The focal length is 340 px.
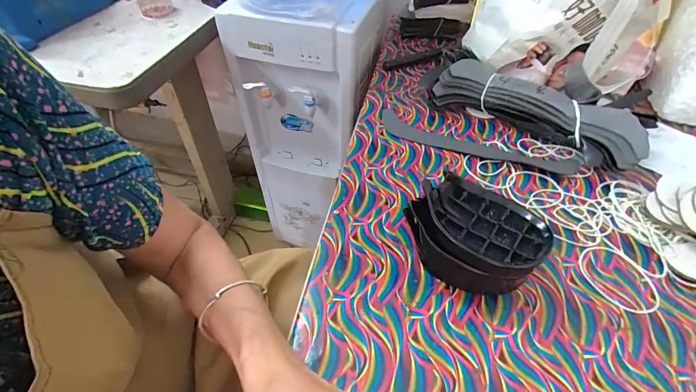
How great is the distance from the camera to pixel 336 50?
0.625 meters

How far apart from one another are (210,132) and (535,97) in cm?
99.1

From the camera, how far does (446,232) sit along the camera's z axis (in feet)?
1.063

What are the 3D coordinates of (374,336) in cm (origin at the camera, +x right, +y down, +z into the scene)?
(2.6, 13.7, 32.6)

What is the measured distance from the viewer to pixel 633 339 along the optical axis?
0.333 m

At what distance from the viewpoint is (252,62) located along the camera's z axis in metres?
0.719

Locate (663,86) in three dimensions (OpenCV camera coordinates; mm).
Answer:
(563, -194, 600)

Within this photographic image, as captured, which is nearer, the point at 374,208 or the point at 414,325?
the point at 414,325

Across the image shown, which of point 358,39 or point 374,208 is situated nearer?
point 374,208

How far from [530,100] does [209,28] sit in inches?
24.75

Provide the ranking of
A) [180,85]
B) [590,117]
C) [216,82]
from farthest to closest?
[216,82] > [180,85] > [590,117]

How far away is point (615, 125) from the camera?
490 mm

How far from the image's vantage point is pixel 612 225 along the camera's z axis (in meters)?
0.425

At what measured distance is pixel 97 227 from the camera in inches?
10.24

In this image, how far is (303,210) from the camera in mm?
1022

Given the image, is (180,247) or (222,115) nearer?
(180,247)

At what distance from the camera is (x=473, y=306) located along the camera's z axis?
13.75 inches

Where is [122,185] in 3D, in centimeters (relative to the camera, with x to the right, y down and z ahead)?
(-17.6, -0.8, 26.2)

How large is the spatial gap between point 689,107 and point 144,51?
952mm

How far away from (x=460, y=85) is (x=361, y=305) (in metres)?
0.400

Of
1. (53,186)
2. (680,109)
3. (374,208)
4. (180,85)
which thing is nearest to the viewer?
(53,186)

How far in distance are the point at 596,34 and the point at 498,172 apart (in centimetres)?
26.0

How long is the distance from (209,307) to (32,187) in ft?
0.479
